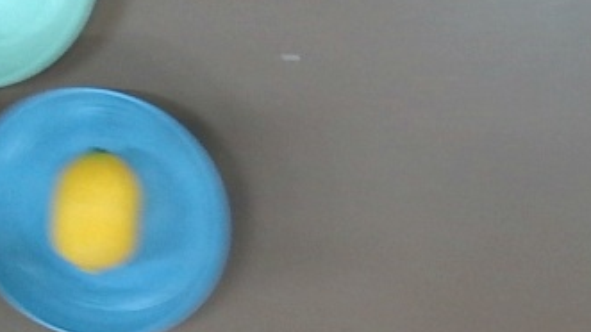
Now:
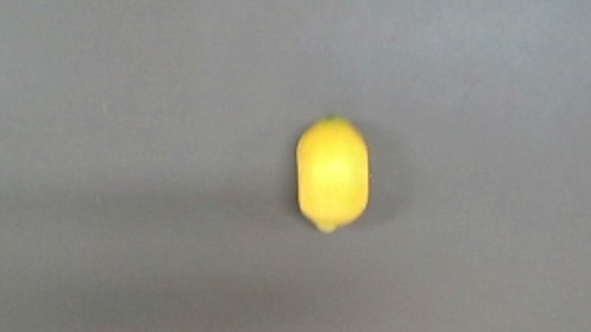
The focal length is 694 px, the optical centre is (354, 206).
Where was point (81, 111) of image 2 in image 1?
[429, 91]
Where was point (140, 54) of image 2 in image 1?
[504, 23]
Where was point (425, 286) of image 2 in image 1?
out of view
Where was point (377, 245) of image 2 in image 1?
out of view
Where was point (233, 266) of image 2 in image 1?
[590, 262]
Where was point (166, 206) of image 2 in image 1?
[521, 197]
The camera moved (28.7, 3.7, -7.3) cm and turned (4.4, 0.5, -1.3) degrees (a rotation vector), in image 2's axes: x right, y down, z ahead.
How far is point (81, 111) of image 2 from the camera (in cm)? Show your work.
Same point in image 1: (429, 91)
Lens distortion: small
With the camera's turn undone = (429, 91) rotated by (-4.4, -0.5, 1.3) degrees = (424, 147)
Shift in x = 424 − 81 = 343 px
Pixels from centre = 424 − 354 = 70 px
Depth = (focal length × move right − pixels from centre × move ahead) ÷ shift = (694 × 28.7 − 70 × (-7.3)) ÷ 343 = (19917.8 − (-511)) ÷ 343 = 20428.8 ÷ 343 = 59.6 cm
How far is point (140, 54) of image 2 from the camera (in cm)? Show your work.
Same point in image 1: (504, 23)
Lens distortion: small
With the camera's turn undone = (504, 23) rotated by (-4.4, -0.5, 1.3) degrees = (499, 83)
Shift in x = 499 − 140 = 359 px
Pixels from centre = 499 − 354 = 145 px
Depth = (focal length × move right − pixels from centre × move ahead) ÷ shift = (694 × 28.7 − 145 × (-7.3)) ÷ 359 = (19917.8 − (-1058.5)) ÷ 359 = 20976.3 ÷ 359 = 58.4 cm
